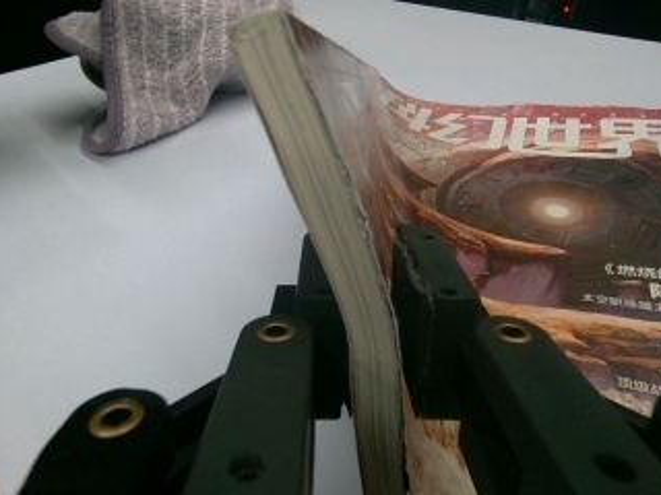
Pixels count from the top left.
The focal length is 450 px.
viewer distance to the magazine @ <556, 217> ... 18.8 centimetres
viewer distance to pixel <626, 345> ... 14.1 centimetres
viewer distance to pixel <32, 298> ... 18.5 centimetres
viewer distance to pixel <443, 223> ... 19.2 centimetres
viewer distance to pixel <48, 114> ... 32.9 centimetres
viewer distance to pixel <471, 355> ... 7.1 centimetres
